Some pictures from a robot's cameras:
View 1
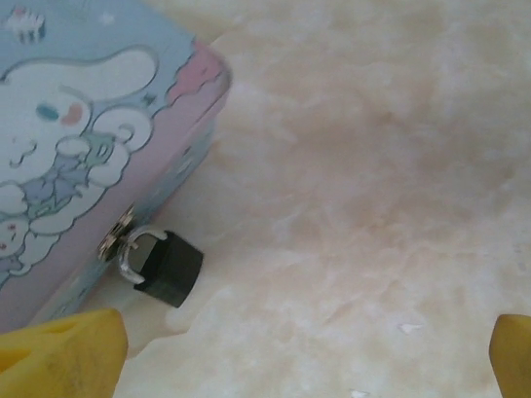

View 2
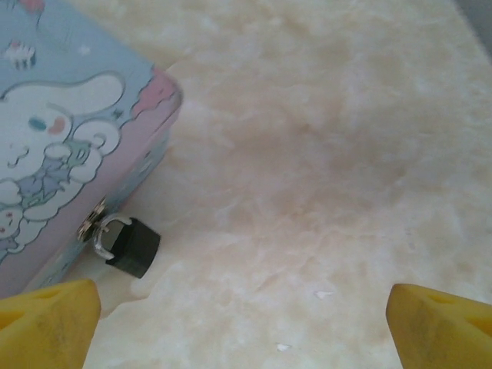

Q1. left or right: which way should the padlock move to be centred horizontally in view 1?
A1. Right.

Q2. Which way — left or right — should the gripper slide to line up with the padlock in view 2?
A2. Left.

